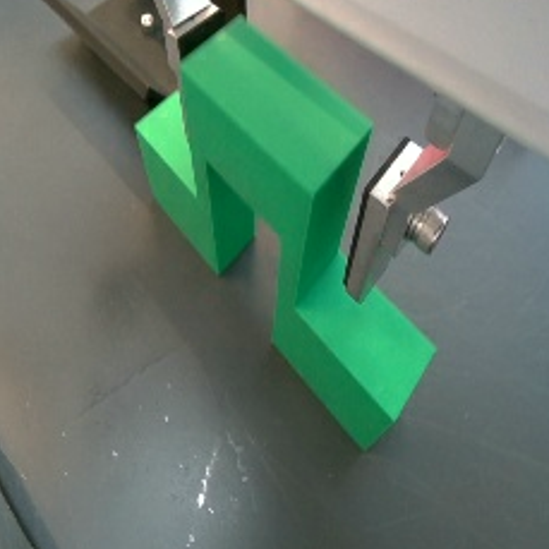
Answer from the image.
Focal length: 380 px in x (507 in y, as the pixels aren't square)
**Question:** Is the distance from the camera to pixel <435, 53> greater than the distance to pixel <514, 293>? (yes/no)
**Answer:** no

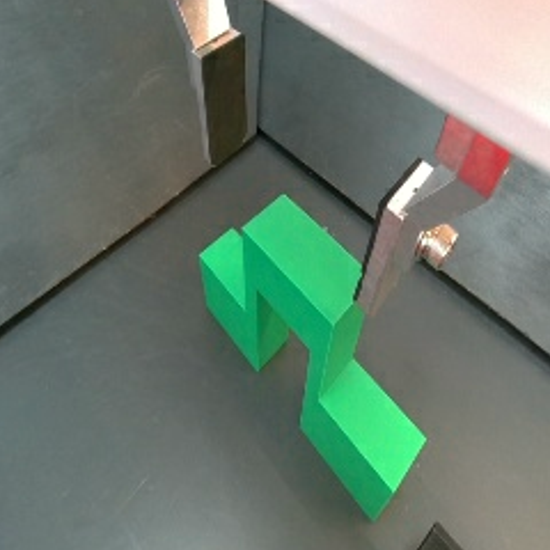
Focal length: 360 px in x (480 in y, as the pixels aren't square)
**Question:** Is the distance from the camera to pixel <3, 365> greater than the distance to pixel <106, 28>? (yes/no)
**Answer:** no

